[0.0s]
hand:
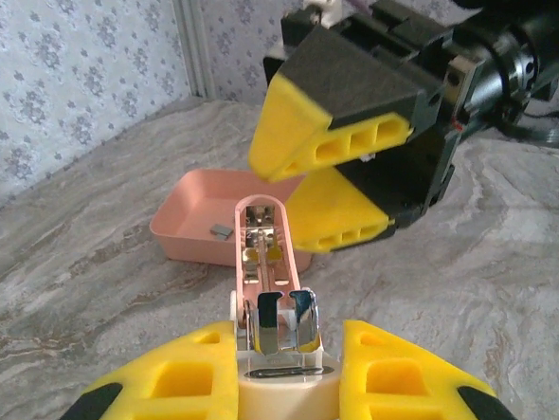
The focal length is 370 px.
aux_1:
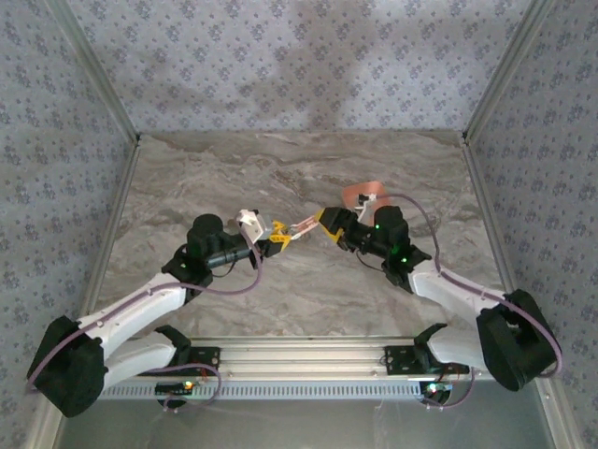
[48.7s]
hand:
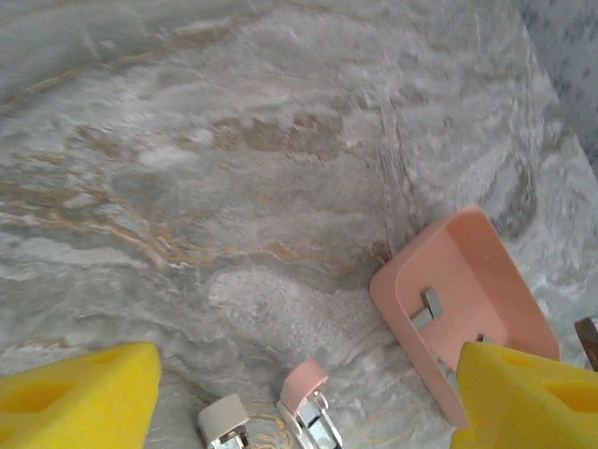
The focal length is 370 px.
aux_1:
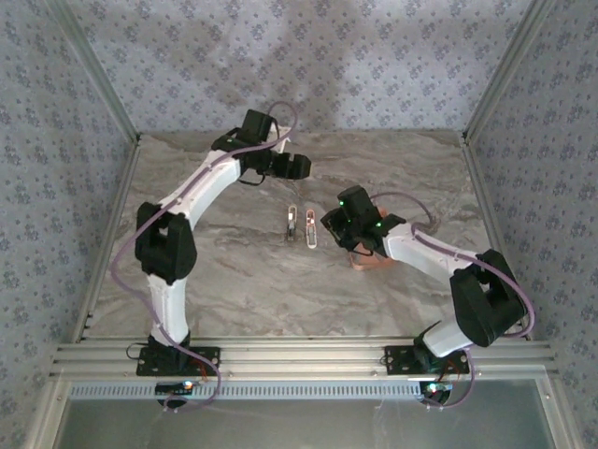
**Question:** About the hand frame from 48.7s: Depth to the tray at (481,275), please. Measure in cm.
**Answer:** 36.7

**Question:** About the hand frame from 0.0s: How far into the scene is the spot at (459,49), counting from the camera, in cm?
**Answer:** 15.8

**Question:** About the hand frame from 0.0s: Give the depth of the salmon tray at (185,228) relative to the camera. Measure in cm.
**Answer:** 46.1

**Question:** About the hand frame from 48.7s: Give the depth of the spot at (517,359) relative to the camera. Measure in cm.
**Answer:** 7.8

